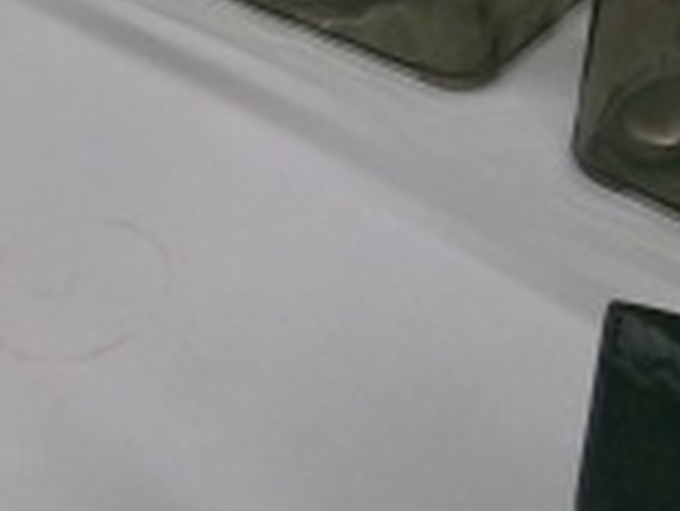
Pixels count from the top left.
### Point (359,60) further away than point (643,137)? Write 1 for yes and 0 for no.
1

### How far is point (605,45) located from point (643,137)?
1.9 centimetres

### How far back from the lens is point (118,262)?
20.9 centimetres

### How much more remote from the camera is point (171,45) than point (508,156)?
3.8 centimetres

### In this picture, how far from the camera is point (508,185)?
22.1 centimetres

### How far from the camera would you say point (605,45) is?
20.2 centimetres

